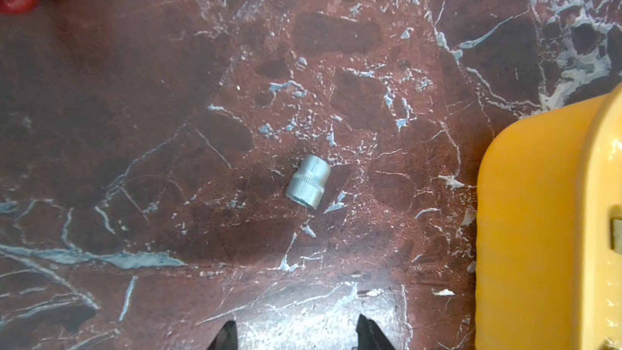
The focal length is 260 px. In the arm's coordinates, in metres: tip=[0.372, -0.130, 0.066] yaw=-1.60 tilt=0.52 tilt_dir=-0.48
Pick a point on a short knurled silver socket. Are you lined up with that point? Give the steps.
Short knurled silver socket: at (307, 188)
Going straight down, the gripper lands at: (278, 282)
Error right in the image ~ 0.013 m
Error up in the image ~ 0.049 m
Image right, in the arm's axes = (cos(yaw), sin(yaw)) = (cos(-1.60), sin(-1.60)) = (-0.029, -1.000)
Image up, in the arm's axes = (-sin(yaw), cos(yaw)) = (1.000, -0.029)
Move = error right * image right + error up * image up = 0.013 * (-0.029, -1.000) + 0.049 * (1.000, -0.029) = (0.049, -0.014) m
Goal = tip + move = (0.372, -0.130) + (0.049, -0.014) = (0.421, -0.144) m
Length of the move = sqrt(0.049**2 + (-0.014)**2) = 0.051 m
Lined up (within 0.02 m)? 0.051 >= 0.02, so no
